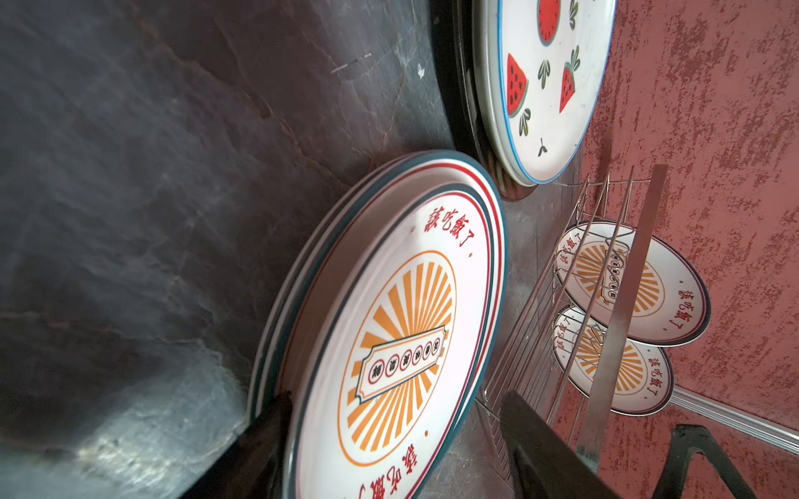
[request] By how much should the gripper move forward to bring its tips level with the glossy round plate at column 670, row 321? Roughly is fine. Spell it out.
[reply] twenty centimetres
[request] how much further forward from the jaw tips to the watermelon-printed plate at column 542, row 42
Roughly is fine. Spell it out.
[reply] eighteen centimetres
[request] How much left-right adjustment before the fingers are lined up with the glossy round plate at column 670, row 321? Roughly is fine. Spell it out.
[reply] thirty-three centimetres to the right
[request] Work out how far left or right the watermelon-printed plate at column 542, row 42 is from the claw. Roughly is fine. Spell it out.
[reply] ten centimetres to the right
